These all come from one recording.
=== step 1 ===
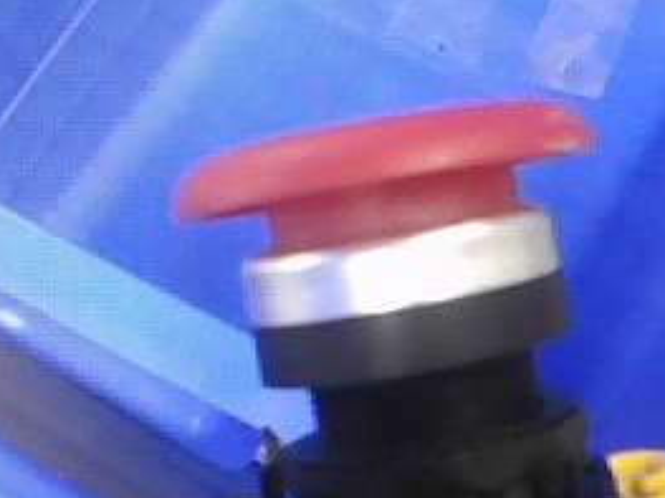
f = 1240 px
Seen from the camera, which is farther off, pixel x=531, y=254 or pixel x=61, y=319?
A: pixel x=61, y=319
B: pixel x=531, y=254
A
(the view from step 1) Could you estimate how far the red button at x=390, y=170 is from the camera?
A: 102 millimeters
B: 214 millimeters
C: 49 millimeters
A
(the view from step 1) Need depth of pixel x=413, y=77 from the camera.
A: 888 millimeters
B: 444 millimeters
B
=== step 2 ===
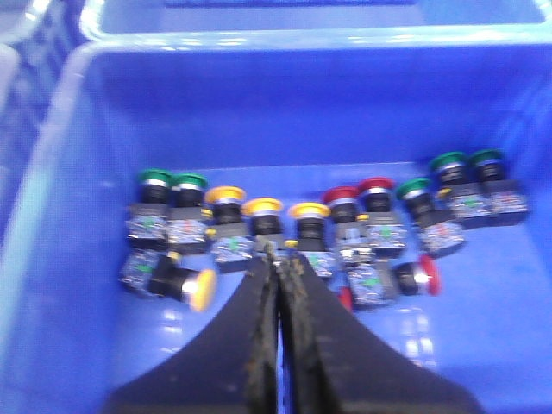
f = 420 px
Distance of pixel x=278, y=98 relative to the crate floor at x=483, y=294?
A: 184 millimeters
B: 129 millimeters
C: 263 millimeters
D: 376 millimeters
C
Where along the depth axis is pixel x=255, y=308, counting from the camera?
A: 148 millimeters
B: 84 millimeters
B
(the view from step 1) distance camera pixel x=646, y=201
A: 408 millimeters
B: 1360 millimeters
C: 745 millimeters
A
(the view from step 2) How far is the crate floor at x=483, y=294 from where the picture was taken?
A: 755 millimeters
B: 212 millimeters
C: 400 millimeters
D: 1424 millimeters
C
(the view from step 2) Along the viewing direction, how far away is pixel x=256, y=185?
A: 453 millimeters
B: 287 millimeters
A
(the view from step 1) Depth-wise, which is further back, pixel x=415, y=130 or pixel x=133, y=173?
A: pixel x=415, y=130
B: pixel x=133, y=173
B
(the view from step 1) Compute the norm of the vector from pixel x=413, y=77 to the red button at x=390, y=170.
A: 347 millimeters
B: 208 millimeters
A
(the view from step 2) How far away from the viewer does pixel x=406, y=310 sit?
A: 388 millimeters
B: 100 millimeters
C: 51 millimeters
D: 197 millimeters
A
